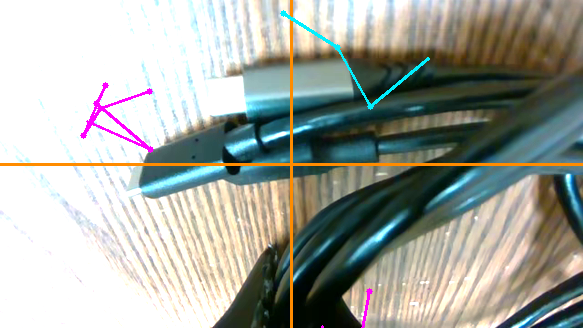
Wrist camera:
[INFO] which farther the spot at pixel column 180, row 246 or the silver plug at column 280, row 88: spot at pixel column 180, row 246
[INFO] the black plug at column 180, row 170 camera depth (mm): 65
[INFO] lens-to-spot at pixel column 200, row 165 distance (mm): 64
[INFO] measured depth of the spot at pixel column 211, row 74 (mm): 63
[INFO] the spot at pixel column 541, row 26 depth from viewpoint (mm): 60
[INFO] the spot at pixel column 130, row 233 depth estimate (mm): 87
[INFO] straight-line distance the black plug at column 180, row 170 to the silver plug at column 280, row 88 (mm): 28
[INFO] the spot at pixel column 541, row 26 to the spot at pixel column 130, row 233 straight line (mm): 113
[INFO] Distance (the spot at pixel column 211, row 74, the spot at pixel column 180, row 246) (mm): 55
